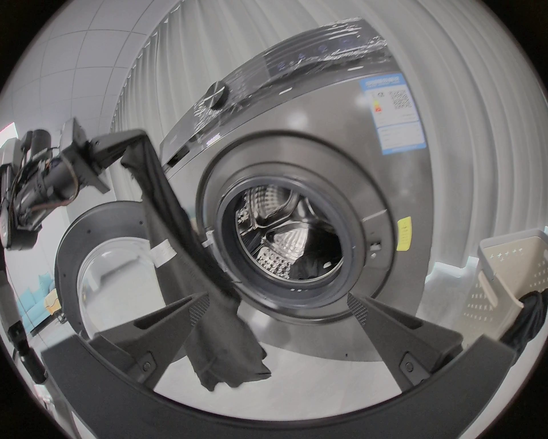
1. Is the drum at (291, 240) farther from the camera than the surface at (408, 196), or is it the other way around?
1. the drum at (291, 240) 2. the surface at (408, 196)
1
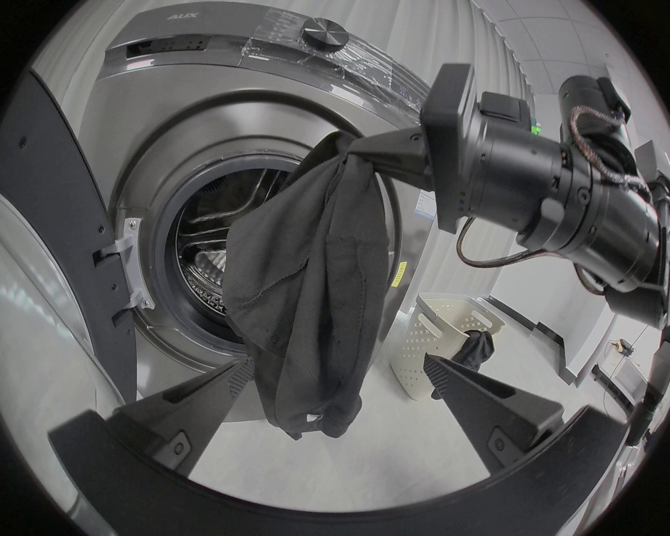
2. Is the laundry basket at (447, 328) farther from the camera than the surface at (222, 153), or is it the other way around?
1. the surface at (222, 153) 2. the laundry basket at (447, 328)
2
